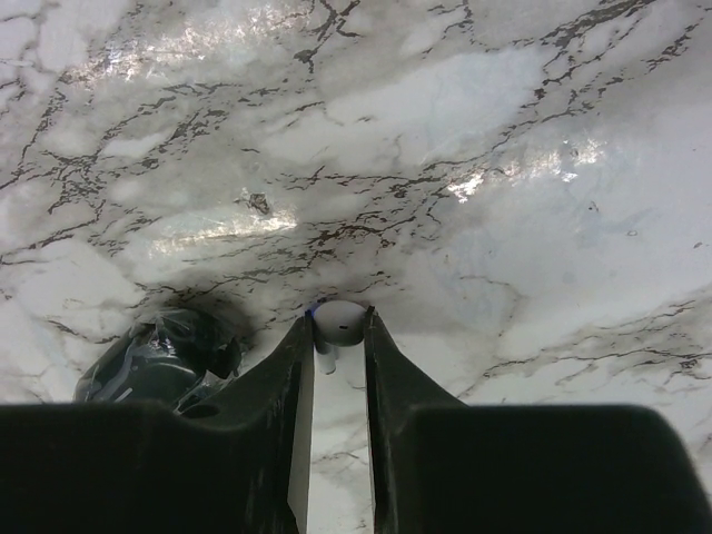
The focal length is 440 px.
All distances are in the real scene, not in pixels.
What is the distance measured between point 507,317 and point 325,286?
0.06 meters

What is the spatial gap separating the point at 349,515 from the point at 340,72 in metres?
0.19

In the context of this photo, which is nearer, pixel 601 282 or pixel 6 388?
pixel 601 282

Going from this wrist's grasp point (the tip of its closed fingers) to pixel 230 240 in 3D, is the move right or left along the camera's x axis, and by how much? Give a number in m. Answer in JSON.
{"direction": "left", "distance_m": 0.034}

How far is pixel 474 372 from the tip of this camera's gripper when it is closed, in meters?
0.05

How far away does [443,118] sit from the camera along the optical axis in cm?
11.7

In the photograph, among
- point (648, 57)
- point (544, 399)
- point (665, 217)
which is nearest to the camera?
point (648, 57)

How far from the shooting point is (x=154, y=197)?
0.13 meters

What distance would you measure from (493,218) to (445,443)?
10.8 centimetres

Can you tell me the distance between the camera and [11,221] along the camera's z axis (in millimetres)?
137

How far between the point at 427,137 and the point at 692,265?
0.309 feet

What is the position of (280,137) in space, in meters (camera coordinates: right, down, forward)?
(-0.022, -0.037, 0.121)

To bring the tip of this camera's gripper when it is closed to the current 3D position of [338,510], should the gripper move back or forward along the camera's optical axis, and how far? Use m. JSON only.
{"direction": "forward", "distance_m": 0.055}

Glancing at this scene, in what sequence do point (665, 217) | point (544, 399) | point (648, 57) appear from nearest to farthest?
point (648, 57) < point (665, 217) < point (544, 399)

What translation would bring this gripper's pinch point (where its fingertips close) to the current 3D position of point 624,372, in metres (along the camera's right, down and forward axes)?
(0.103, 0.018, 0.009)

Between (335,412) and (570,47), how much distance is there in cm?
14.3

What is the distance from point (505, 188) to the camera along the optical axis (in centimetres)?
12.6

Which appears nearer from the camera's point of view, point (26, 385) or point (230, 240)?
point (230, 240)

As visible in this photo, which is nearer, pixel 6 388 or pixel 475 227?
pixel 475 227

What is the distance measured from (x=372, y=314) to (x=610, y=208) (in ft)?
0.26

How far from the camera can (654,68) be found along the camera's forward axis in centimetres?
10.9

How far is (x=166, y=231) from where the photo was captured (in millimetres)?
137

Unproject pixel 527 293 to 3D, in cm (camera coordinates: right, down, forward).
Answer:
(5.5, 0.8, 14.3)

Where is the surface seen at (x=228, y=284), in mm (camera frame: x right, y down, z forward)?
(-43, 5, 145)

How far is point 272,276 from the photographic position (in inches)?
5.63

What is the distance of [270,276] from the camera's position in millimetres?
143

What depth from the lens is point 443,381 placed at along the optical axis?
6.41 inches
